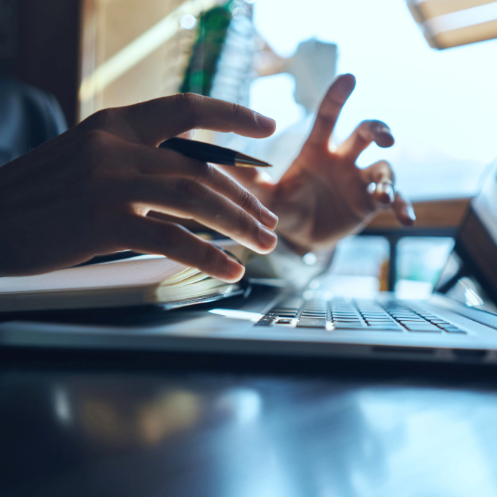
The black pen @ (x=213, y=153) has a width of 9 mm.
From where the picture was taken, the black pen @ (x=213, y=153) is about 233 mm away.
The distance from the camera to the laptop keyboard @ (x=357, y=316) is 253 mm.
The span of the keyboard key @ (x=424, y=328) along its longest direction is 17 mm.
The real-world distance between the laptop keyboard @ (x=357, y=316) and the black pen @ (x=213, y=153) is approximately 120 mm.
